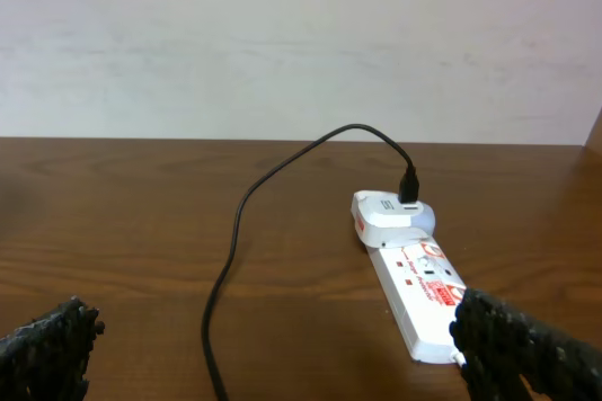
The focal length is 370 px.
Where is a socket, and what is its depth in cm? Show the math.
Position in the image: (418, 282)
Edges: (407, 247), (453, 361)
Apparent size = √((453 − 407)² + (361 − 247)²) = 123 px
Real size ≈ 10.1 cm
Depth = focal length × real size / apparent size = 370 × 10.1 / 123 = 30.4 cm
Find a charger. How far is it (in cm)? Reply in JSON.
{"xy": [238, 221], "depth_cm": 40.0}
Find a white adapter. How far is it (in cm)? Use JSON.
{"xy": [384, 215], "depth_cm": 32.9}
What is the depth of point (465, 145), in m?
0.607
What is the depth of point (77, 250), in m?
0.367
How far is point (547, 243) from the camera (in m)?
0.386
